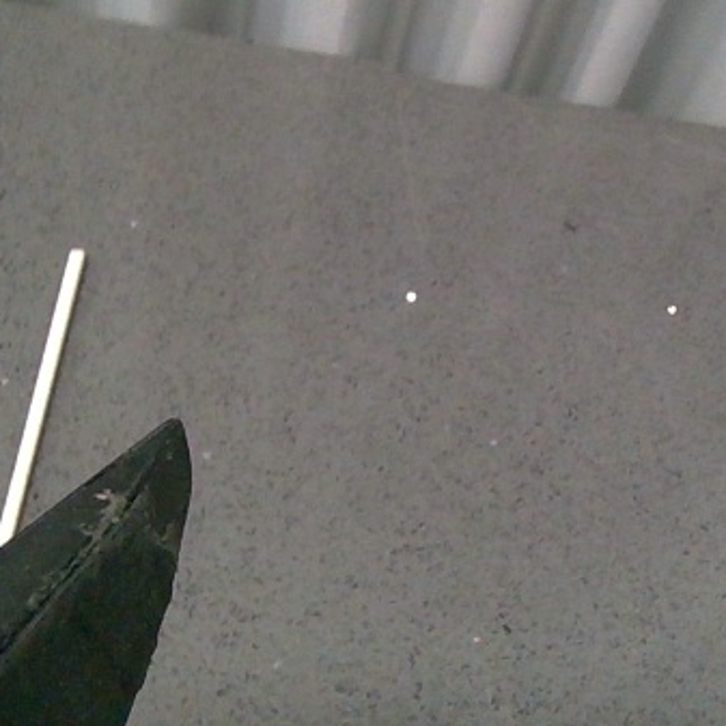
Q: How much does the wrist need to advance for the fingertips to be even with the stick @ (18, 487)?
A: Around 16.5 cm.
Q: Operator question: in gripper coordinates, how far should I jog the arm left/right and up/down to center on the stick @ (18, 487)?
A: 18.0 cm left, 17.6 cm down.
